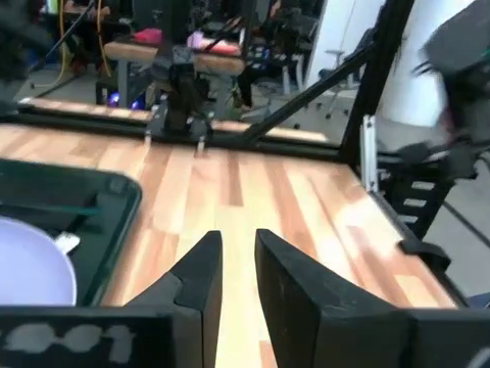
What side-to-side motion aligns the claw with the white tag at (67, 240) in meters?
Answer: left by 0.172m
From the fingertips, how far forward (along the gripper axis) is the white tag at (67, 240) in meters?
Answer: 0.230m
